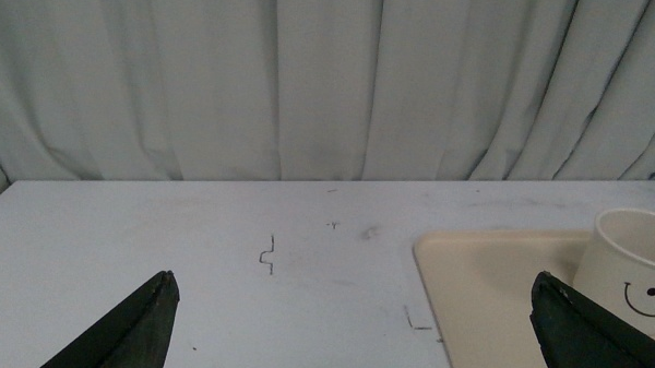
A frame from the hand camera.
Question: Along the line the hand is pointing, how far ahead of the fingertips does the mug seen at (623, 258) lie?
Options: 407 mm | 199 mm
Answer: 199 mm

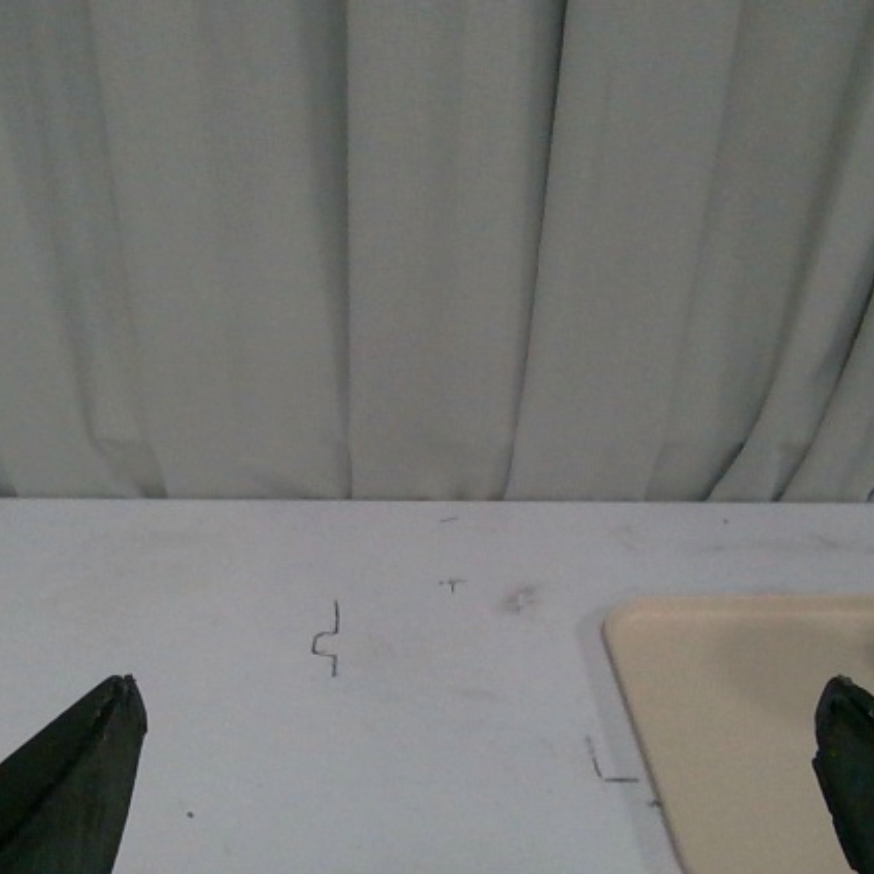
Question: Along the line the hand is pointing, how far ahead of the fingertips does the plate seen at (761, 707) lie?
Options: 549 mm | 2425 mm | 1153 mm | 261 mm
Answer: 261 mm

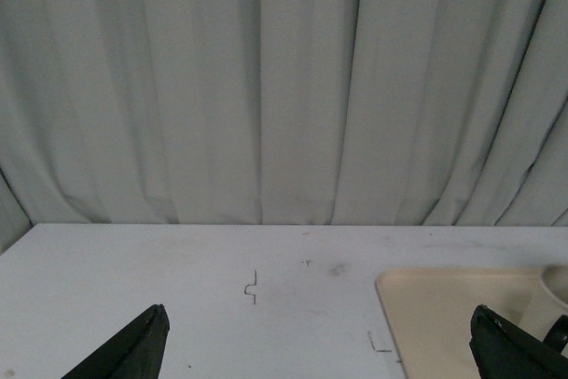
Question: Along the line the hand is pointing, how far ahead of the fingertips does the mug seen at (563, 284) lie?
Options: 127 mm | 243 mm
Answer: 243 mm

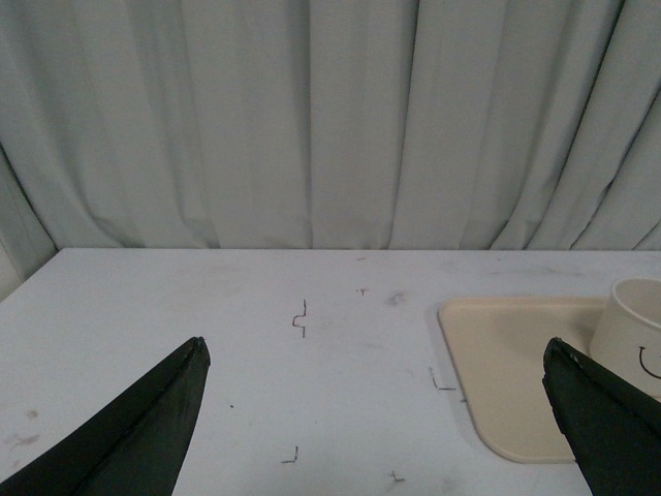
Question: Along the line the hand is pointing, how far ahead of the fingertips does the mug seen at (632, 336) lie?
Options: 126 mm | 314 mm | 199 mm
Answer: 199 mm

